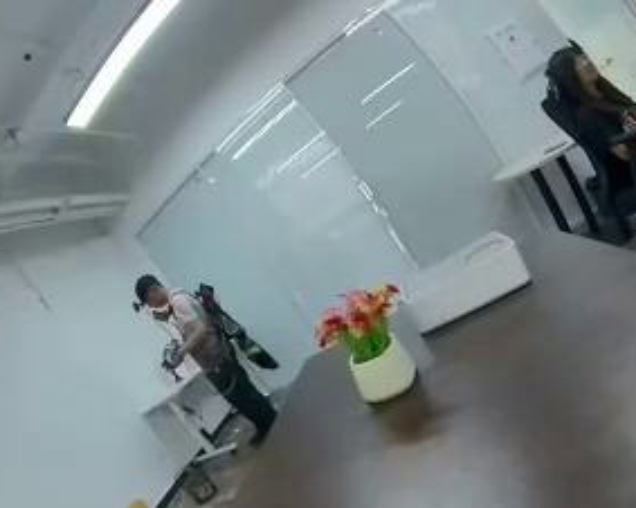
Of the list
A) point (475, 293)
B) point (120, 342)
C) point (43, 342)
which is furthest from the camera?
point (120, 342)

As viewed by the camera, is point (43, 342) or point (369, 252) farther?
point (369, 252)

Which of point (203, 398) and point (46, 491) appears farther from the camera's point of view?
point (203, 398)

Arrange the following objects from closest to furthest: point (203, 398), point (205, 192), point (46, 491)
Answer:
point (46, 491)
point (203, 398)
point (205, 192)

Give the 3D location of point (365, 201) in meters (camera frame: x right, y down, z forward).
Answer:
(0.386, -0.433, 2.941)

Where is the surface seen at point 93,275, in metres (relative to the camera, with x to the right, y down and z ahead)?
(-2.098, 0.096, 2.788)

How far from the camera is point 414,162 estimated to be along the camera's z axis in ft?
9.31

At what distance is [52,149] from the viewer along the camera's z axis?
2605mm

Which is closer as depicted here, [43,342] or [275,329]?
[43,342]

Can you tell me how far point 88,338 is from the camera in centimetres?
232.2

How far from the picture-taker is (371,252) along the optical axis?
2968 mm

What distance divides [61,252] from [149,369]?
4.626ft

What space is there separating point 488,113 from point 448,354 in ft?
8.84

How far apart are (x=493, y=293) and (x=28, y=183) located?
3.56 m

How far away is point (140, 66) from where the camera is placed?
9.325 feet

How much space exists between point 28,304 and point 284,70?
9.428 ft

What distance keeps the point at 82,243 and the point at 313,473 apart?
3.41m

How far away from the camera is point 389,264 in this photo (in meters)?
2.95

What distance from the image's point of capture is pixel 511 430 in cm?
33.7

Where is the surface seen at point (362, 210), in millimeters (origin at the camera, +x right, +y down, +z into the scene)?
(369, -362, 2954)

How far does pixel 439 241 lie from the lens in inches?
112.28

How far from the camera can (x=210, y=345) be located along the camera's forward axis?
2.08 metres

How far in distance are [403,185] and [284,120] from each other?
1.12 m
